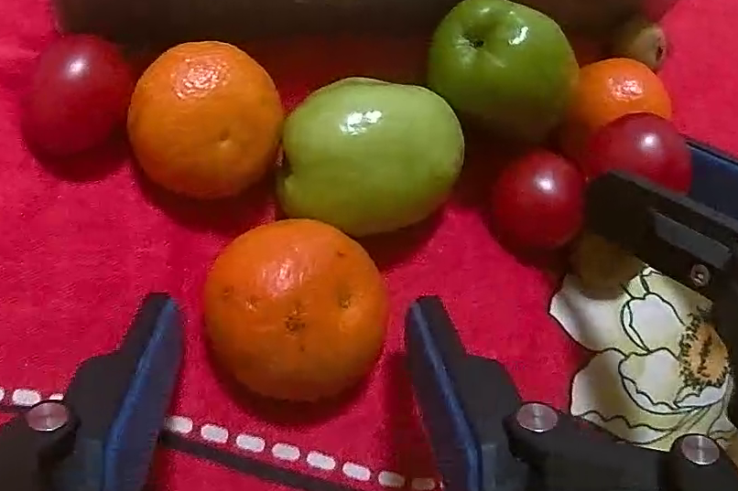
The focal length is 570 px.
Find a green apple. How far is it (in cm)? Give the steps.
Position in the image: (374, 153)
Endpoints: (282, 145), (459, 172)
Apparent size = sqrt((459 - 282)**2 + (172 - 145)**2) = 179 px
Actual size ~ 4.4 cm
Distance from the camera = focal length * actual size / apparent size = 570 * 4.4 / 179 = 14.0 cm
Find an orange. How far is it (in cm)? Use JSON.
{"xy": [292, 293], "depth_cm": 11.0}
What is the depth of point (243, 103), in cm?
13.0
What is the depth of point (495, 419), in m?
0.078
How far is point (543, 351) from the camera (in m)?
0.139
